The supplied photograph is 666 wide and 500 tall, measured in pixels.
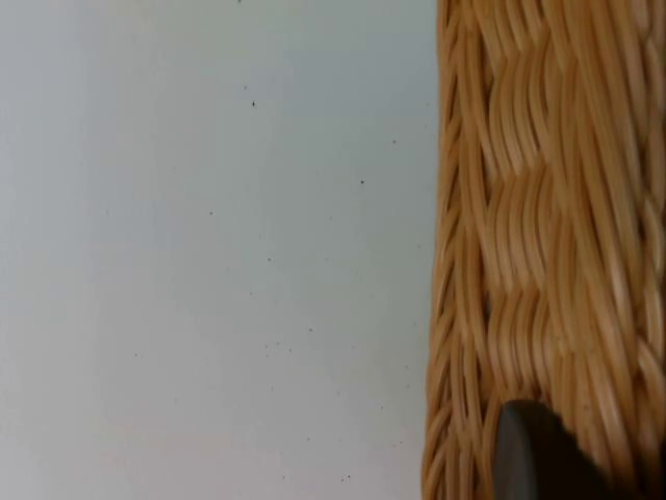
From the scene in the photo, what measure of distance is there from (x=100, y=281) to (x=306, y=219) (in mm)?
76

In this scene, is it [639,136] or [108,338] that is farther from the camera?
[108,338]

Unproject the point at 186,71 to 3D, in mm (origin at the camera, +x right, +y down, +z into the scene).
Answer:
(-54, -69, 233)

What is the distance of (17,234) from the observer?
0.672ft

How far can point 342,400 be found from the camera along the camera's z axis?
0.235 metres

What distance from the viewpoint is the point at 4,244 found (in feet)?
0.667

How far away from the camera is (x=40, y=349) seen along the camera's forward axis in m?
0.202

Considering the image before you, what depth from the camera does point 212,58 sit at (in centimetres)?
23.7

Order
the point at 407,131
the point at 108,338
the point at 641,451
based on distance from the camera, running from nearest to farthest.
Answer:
the point at 641,451
the point at 108,338
the point at 407,131

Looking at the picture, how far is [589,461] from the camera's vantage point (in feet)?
0.304

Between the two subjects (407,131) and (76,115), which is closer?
(76,115)

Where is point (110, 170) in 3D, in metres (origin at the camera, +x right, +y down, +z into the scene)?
(-0.077, -0.031, 0.218)

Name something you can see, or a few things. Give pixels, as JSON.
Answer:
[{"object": "woven wall", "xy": [521, 209]}]

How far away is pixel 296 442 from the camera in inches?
8.92

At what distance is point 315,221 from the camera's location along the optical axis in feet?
0.794

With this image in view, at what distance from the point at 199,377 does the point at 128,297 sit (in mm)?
36
